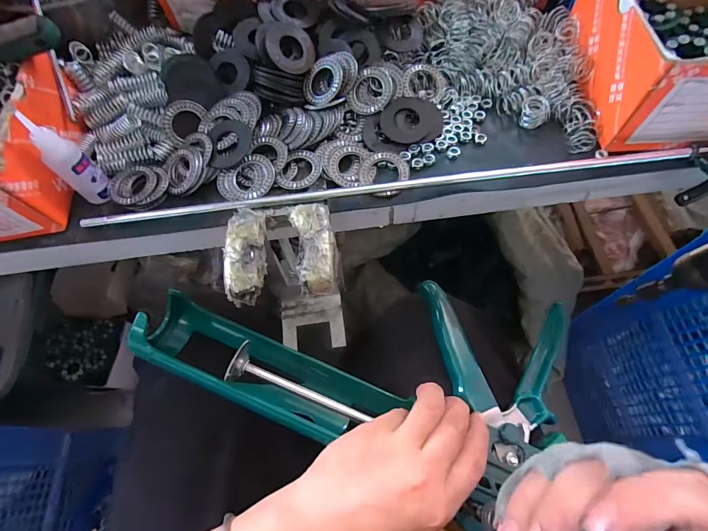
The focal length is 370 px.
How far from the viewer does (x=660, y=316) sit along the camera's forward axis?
50.4cm

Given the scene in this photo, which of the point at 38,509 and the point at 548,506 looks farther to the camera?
the point at 38,509

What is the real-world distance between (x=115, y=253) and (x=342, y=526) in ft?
1.091

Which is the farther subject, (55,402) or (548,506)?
(55,402)

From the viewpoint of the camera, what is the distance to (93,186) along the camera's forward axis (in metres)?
0.302

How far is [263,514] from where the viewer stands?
222 mm

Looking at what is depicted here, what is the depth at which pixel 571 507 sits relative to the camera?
0.460 ft

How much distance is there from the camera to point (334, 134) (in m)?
0.325

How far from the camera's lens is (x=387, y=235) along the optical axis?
55.4 centimetres

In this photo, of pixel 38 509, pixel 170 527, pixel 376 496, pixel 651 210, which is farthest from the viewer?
pixel 651 210

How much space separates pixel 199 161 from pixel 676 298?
57.9cm

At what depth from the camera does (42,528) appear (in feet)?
1.891

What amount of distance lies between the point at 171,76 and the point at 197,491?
13.72 inches

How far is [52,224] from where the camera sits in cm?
29.5

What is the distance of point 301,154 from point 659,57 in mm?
257

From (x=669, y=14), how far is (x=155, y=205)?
0.462 metres

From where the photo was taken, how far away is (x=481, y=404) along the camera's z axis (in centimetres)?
30.1

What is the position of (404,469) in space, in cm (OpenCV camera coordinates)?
(3.1, 12.5, 22.6)

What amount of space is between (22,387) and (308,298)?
0.607 meters

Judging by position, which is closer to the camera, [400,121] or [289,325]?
[400,121]

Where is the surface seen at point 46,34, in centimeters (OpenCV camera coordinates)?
(-22.9, -17.2, 27.4)

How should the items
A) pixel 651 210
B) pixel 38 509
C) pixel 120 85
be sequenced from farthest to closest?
pixel 651 210
pixel 38 509
pixel 120 85

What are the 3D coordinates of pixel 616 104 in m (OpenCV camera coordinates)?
(0.201, -0.124, 0.283)
